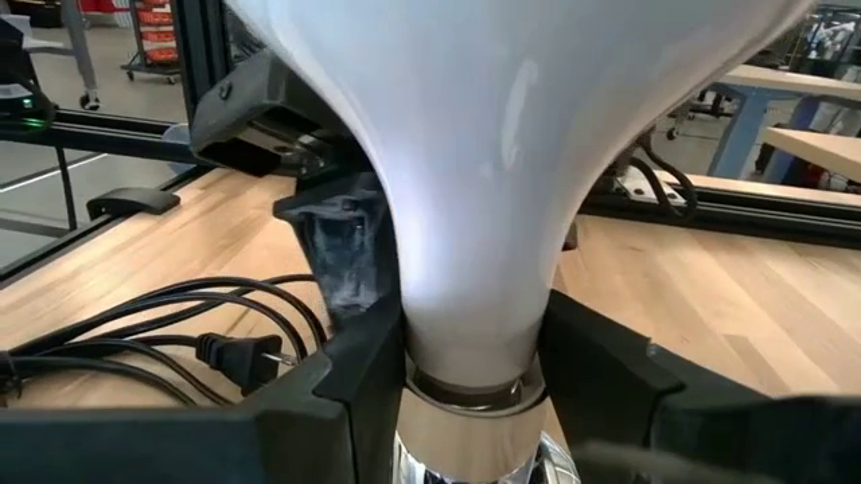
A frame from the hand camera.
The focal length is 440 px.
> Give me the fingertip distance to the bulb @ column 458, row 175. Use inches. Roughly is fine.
About 2 inches.
